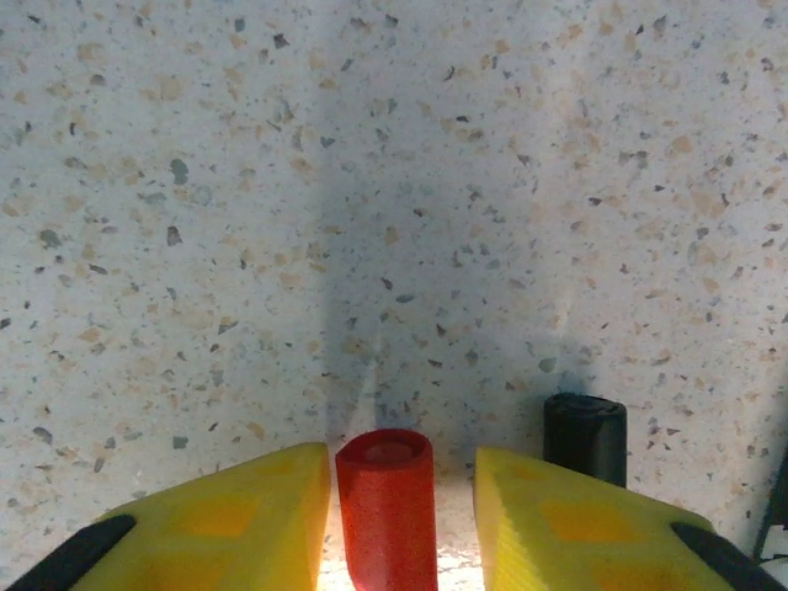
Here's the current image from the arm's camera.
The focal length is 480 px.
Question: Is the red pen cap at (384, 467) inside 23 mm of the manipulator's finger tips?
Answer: Yes.

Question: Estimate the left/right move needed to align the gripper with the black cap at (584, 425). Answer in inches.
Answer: Right by 1.3 in.

